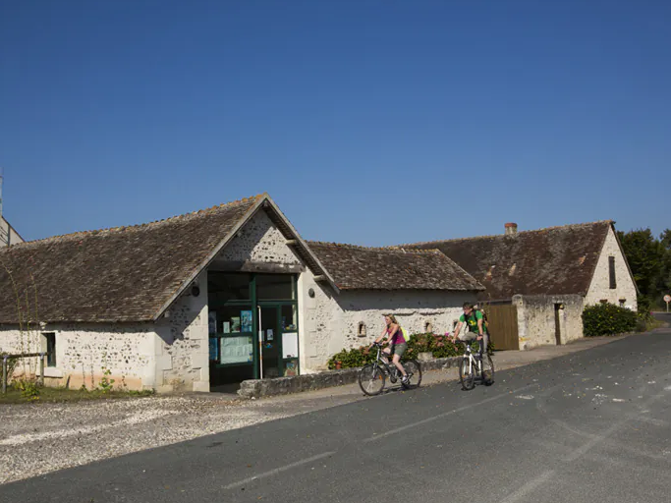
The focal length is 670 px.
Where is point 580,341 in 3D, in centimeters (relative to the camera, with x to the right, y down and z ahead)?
(1140, 419, 3140)

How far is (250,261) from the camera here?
681 inches

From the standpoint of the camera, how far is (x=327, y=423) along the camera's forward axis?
407 inches

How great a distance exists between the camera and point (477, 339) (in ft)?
47.3

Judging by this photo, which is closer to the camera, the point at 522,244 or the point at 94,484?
the point at 94,484

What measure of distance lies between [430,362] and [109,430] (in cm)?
1076

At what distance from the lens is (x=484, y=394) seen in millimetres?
13242

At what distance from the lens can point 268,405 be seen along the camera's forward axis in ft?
43.1

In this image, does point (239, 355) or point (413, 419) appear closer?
point (413, 419)

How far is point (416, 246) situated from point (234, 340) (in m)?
29.8

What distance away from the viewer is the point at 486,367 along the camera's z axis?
49.0 ft

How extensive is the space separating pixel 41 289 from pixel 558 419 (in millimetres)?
14539

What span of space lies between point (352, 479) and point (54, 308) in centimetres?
1270

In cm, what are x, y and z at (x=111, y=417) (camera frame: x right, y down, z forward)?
(-402, 297, 1186)

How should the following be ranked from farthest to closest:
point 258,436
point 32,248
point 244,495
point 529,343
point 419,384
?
1. point 529,343
2. point 32,248
3. point 419,384
4. point 258,436
5. point 244,495

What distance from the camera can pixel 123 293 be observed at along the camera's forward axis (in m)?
15.9

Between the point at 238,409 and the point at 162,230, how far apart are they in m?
7.76

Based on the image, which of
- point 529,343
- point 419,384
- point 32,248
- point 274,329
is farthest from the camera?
point 529,343

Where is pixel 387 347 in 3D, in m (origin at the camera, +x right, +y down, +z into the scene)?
(1.12, 2.07, 14.46)

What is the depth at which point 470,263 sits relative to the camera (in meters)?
40.0

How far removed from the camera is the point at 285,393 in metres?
14.9

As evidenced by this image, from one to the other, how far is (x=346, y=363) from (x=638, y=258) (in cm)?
4539

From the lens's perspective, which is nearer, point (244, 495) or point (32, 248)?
point (244, 495)
